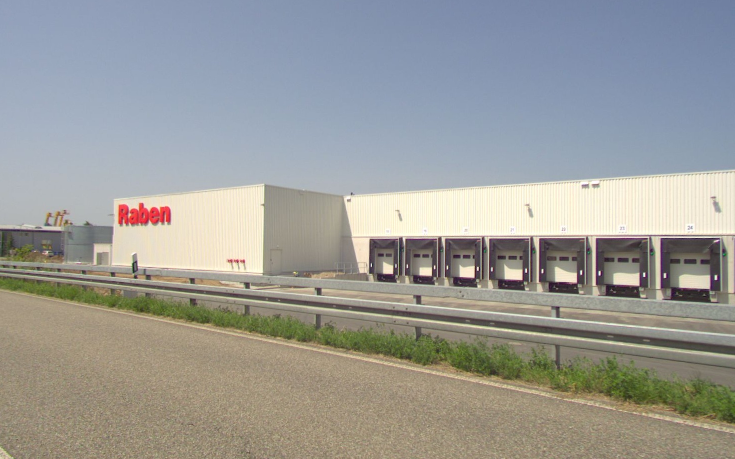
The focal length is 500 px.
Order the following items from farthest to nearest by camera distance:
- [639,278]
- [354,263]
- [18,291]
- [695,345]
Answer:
[354,263] → [639,278] → [695,345] → [18,291]

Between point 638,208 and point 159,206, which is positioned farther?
point 159,206

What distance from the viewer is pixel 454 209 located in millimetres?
44084

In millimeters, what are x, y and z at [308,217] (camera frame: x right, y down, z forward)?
(-5663, -1123, 46938)

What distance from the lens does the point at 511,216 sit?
41215mm

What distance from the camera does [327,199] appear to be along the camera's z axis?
49.3 metres

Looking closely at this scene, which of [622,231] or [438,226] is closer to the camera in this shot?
[622,231]

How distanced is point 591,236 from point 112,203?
161 feet

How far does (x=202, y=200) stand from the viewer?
47.0m

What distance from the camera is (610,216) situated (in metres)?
37.1

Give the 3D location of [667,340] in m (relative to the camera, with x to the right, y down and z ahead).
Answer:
(10.86, 3.93, 18.55)

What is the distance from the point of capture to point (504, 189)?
41.6 m

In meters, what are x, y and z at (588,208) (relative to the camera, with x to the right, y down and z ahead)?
(16.44, -1.57, 37.95)

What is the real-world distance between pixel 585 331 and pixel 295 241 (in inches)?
1178

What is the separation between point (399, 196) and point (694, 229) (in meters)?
23.1

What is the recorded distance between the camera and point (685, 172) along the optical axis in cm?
3456

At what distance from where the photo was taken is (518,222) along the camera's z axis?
40901mm

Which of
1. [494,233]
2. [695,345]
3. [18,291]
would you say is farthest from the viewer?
[494,233]

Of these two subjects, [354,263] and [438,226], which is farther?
[354,263]

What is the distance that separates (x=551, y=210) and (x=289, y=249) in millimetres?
22276

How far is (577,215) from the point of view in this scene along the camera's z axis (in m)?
38.4

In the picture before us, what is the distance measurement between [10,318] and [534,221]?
36.7 metres

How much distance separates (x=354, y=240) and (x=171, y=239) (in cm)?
1852
